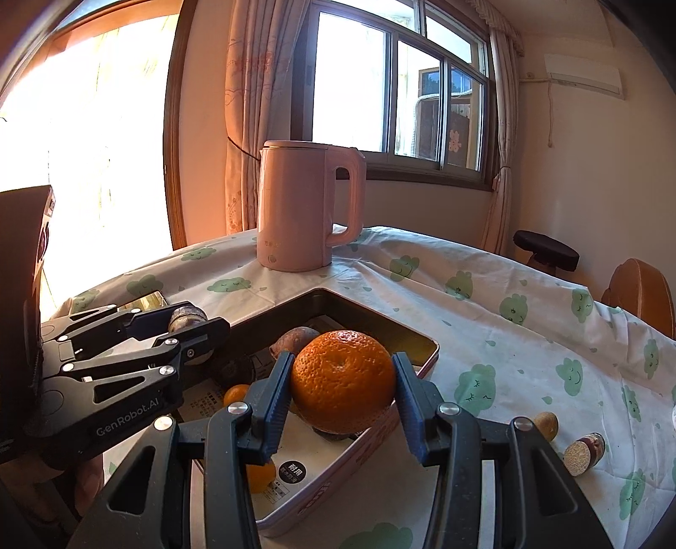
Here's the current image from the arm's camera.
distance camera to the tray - 6 inches
